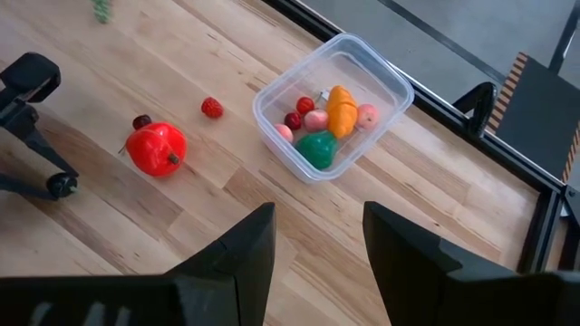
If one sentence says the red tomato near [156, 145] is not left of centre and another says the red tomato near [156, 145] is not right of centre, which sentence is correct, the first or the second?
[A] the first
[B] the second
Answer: B
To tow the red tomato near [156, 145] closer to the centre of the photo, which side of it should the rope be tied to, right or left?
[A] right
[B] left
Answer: A
